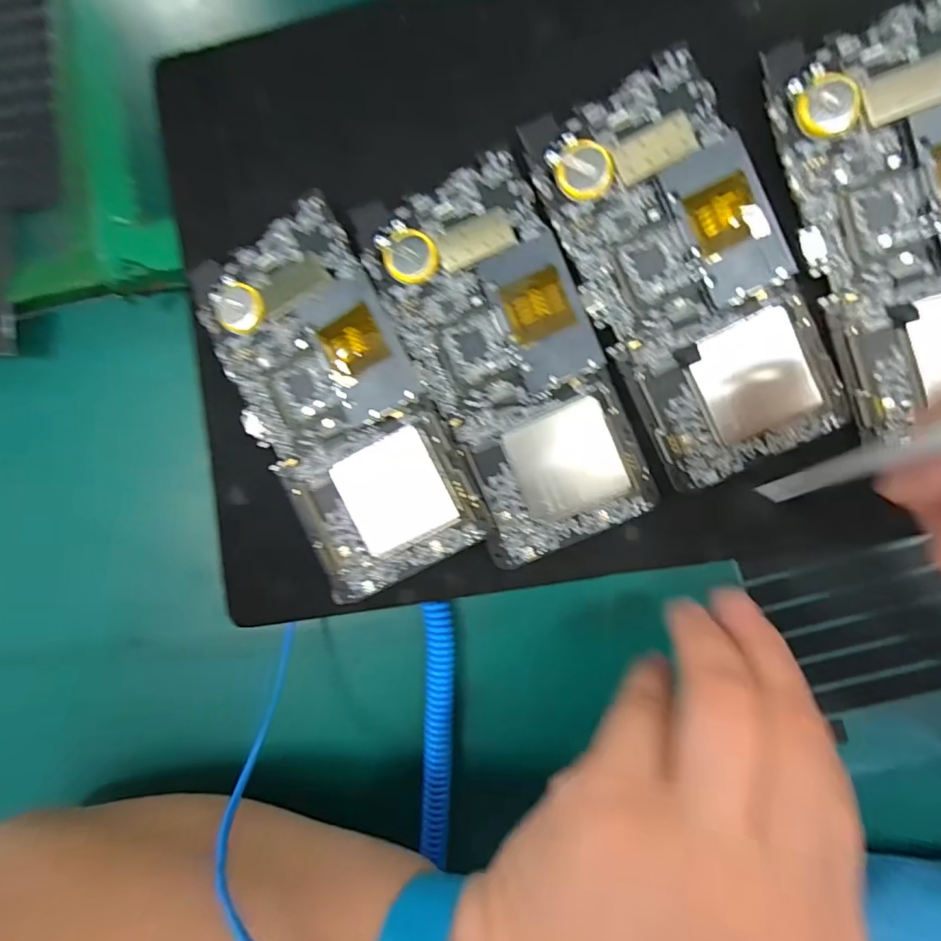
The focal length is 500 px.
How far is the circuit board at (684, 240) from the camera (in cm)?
19.3
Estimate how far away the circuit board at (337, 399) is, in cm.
20.4
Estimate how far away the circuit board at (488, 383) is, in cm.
20.1
